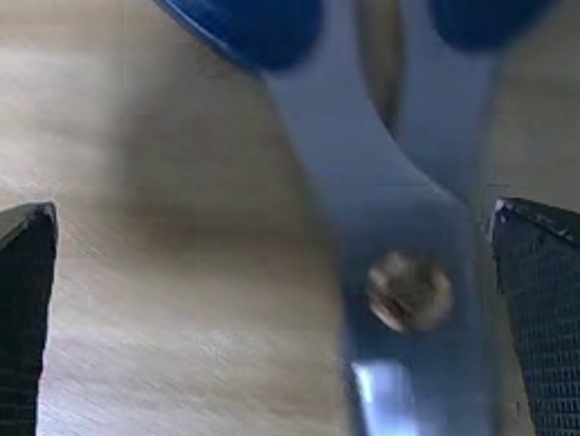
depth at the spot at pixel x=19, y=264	0.098 m.
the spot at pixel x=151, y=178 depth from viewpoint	0.123 m.
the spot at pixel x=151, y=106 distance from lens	0.122 m.
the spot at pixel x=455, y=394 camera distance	0.124 m.
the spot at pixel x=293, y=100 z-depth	0.122 m.
